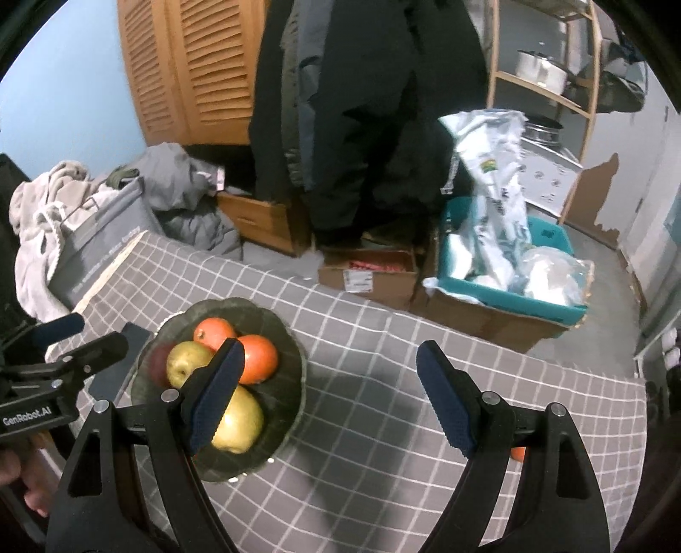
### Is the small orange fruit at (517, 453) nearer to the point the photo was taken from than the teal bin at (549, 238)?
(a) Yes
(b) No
(a)

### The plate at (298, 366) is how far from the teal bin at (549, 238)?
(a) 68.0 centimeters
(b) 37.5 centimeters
(a)

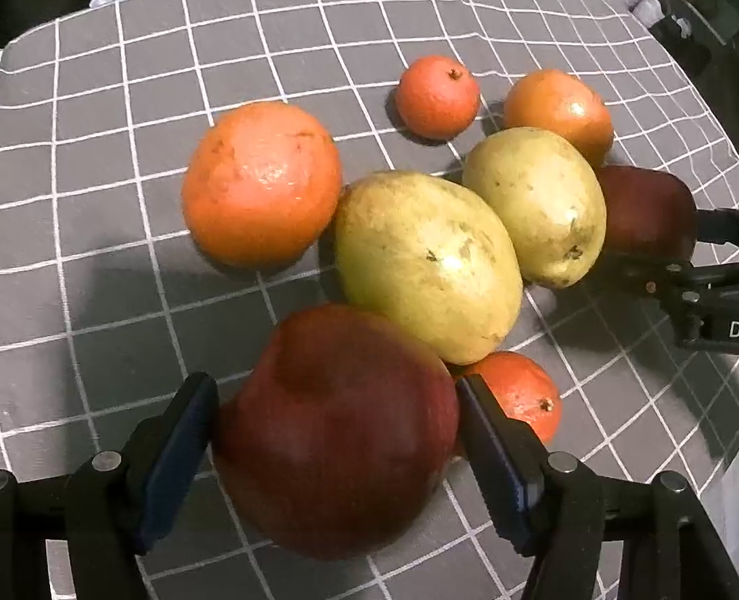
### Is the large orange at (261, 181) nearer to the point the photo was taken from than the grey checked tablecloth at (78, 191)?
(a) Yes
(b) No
(a)

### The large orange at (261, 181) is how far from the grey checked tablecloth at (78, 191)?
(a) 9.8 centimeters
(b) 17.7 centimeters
(a)

